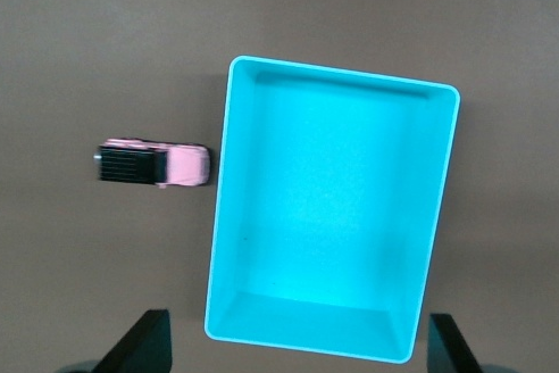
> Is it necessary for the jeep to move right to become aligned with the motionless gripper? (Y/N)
Y
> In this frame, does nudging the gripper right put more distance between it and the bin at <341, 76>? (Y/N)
N
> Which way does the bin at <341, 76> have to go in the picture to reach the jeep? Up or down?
Down
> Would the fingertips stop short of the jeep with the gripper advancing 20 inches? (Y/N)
N
